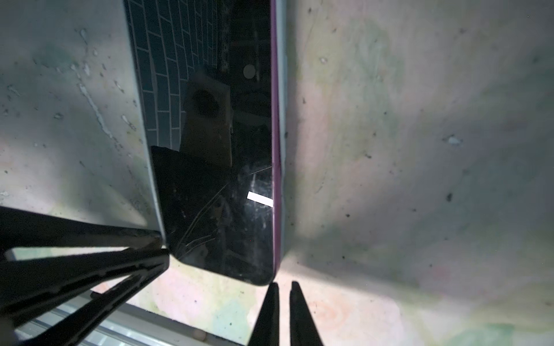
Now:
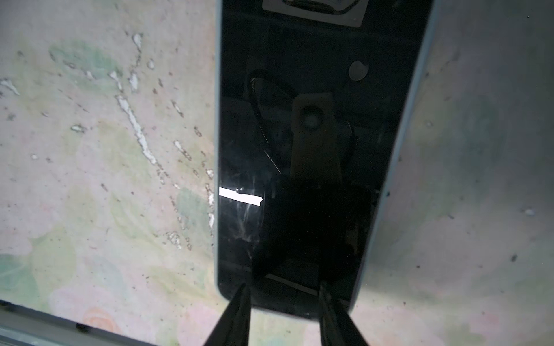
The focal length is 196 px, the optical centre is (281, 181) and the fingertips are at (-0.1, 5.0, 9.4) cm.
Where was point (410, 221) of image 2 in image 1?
[329, 166]
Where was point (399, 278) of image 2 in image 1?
[331, 229]
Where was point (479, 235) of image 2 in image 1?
[404, 174]
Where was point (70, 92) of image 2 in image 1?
[49, 88]
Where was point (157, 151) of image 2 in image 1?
[112, 126]
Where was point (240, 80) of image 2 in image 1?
[160, 50]
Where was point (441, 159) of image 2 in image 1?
[343, 94]
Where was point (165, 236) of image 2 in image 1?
[130, 203]
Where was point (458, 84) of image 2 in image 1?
[342, 13]
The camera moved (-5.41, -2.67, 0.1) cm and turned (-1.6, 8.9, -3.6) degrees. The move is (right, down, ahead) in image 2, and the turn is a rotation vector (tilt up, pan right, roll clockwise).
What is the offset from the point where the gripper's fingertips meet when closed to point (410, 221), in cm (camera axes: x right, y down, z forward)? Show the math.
In image 1: (329, 166)
Lens distortion: small
With the camera's turn undone = (329, 166) rotated by (1.6, -8.9, 3.6) degrees = (299, 163)
Parallax in x = 299 - 410 = -111 px
Pixels from centre = 299 - 281 = 18 px
Depth = (focal length * move right - pixels from centre * move ahead) / parallax = (196 * (-5.41) - 18 * 0.1) / (-111) = (-1060.36 - 1.8) / (-111) = -1062.16 / (-111) = 9.6 cm
Right of the camera ~ 6.3 cm
Down from the camera ~ 1.8 cm
Offset = (right, down, depth) - fingertips = (6.3, 1.8, 9.6) - (-0.1, 5.0, 9.4) = (6.4, -3.2, 0.2) cm
Between the fingers? no
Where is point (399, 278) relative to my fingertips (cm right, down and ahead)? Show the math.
In image 1: (331, 229)
Lens distortion: small
With the camera's turn undone = (331, 229) rotated by (1.6, -8.9, 3.6) degrees = (297, 224)
Parallax in x = 297 - 399 = -102 px
Pixels from centre = 297 - 281 = 16 px
Depth = (focal length * move right - pixels from centre * move ahead) / parallax = (196 * (-5.41) - 16 * 0.1) / (-102) = (-1060.36 - 1.6) / (-102) = -1061.96 / (-102) = 10.4 cm
Right of the camera ~ 6.3 cm
Down from the camera ~ 4.8 cm
Offset = (right, down, depth) - fingertips = (6.3, 4.8, 10.4) - (-0.1, 5.0, 9.4) = (6.4, -0.2, 1.0) cm
Between the fingers? no
